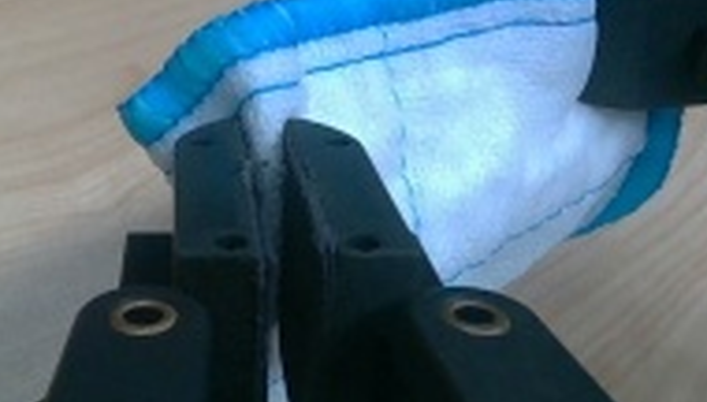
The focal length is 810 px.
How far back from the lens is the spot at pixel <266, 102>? 9.8 cm
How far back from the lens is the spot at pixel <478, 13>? 12.3 cm
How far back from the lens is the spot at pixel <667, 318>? 31.5 cm
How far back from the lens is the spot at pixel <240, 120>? 9.9 cm
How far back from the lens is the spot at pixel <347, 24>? 10.6 cm
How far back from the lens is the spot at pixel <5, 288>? 19.5 cm
